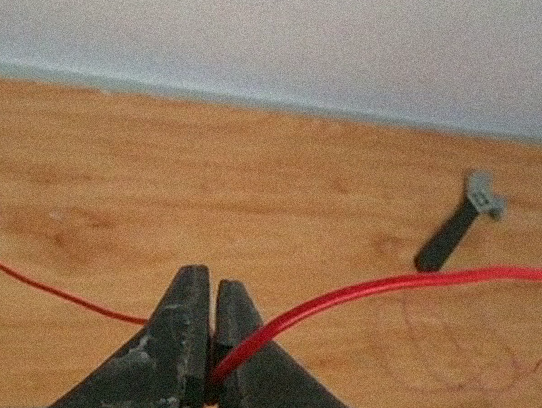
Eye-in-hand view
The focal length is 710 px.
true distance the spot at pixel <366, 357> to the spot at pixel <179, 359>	52.2 cm
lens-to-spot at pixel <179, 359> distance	9.7 cm
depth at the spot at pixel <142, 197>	57.5 cm
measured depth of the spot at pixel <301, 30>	66.6 cm
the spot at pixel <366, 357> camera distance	60.0 cm
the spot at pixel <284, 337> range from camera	57.0 cm
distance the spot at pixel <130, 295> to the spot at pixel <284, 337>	13.0 cm
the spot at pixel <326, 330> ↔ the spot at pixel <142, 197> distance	18.7 cm
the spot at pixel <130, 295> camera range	52.1 cm
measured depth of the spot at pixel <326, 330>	59.3 cm
